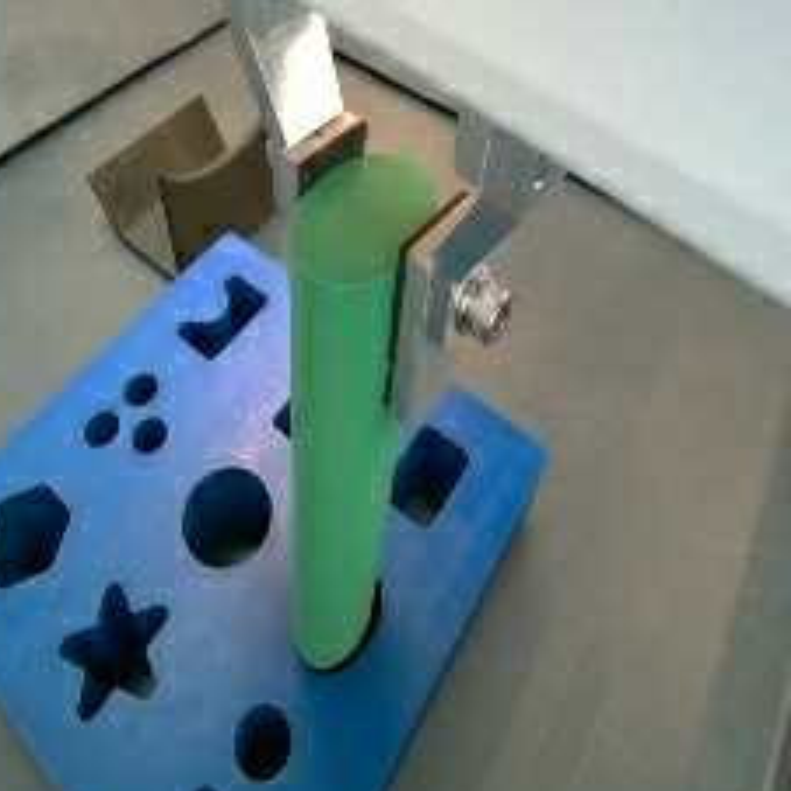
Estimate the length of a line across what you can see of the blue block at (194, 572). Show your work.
Physical size ≈ 23.0 cm
Endpoints: (7, 445), (418, 724)
Size in pixels = √((418 - 7)² + (724 - 445)²) = 497 px
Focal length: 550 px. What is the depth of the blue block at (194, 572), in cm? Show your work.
Depth = focal length · physical size / size in pixels = 550 · 23.0 / 497 = 25.5 cm
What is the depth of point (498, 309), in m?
0.106
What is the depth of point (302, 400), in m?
0.138
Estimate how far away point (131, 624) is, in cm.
26.1
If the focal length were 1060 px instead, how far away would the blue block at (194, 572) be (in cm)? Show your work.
Depth = focal length · physical size / size in pixels = 1060 · 23.0 / 497 = 49.1 cm
